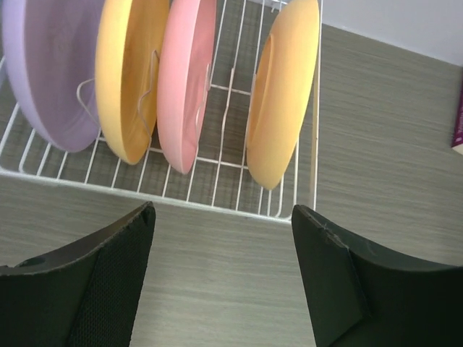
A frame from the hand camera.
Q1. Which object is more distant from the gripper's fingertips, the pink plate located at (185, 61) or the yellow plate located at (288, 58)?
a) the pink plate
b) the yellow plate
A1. b)

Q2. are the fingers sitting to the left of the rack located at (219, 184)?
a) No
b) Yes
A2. a)

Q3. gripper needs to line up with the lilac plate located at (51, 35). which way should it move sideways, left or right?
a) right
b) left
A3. b)

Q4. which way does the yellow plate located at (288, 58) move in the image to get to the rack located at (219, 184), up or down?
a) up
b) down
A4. b)

